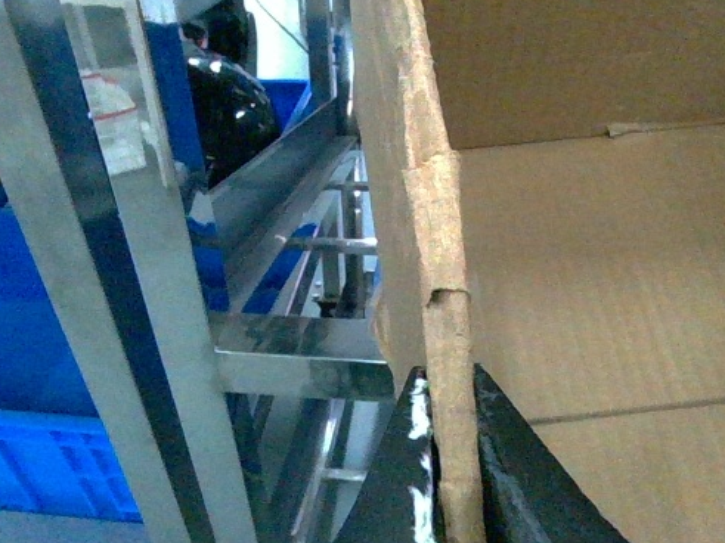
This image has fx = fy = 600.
**Which is the closer of the two, the spot at (513, 465) or the spot at (163, 261)?**
spot at (513, 465)

**Between the spot at (533, 256) and the spot at (92, 459), what's closest to the camera?**
spot at (533, 256)

**How much distance separates the camera from the spot at (437, 453) in m? Leave out the unit.**
0.080

**What depth does the camera see the spot at (581, 34) at in m? Leave out the unit.**
0.257

**So is the spot at (592, 369) further from the camera than 0.5 metres, would you say? Return a boolean.**
false

